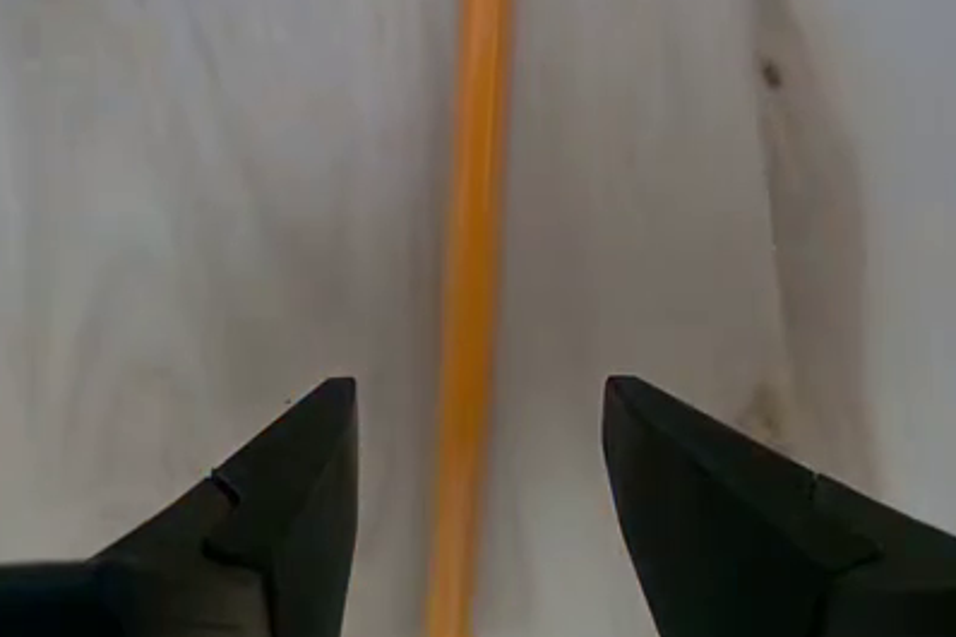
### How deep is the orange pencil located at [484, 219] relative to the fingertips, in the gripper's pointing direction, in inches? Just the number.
1.1

